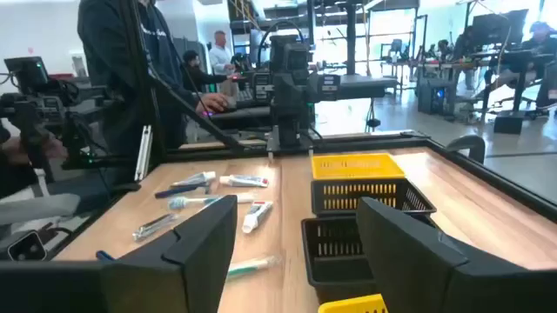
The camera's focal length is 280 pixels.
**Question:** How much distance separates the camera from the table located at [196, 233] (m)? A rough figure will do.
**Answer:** About 0.07 m.

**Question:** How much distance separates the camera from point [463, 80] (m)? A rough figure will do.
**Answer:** About 4.04 m.

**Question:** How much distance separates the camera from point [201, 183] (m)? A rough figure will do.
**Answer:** About 0.62 m.

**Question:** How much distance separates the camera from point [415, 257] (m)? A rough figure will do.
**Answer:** About 0.07 m.

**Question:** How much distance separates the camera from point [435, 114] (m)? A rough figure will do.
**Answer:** About 4.20 m.

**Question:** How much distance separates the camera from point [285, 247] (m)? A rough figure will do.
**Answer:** About 0.39 m.

